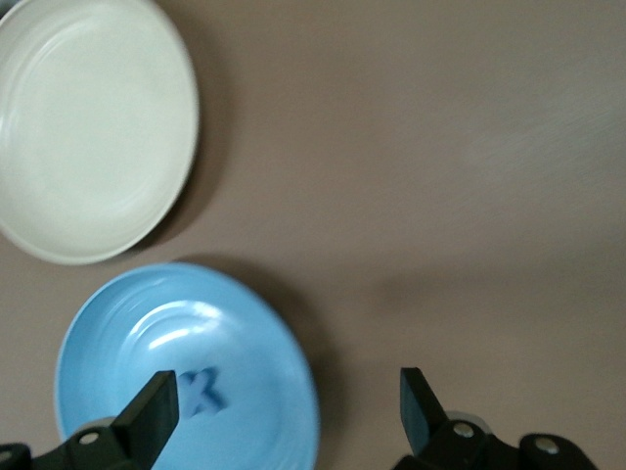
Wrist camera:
Query: How much farther forward along the approach axis is the blue plate located at (186, 318) than the fingertips?
[A] 67 millimetres
[B] 173 millimetres
[C] 107 millimetres
[D] 42 millimetres
Result: C
Query: How much farther forward along the approach axis is the cream plate located at (99, 92) than the fingertips?
[A] 276 millimetres
[B] 138 millimetres
Result: B
Query: In the wrist view, how should the gripper be shifted to sit in line with the cream plate located at (99, 92)?
[A] 150 millimetres to the right, 153 millimetres down
[B] 150 millimetres to the left, 153 millimetres up
[C] 150 millimetres to the left, 153 millimetres down
[D] 150 millimetres to the right, 153 millimetres up
Result: B
Query: The blue plate located at (186, 318), left or right of the fingertips, and how much?
[A] 81 millimetres to the left
[B] 81 millimetres to the right
Result: A
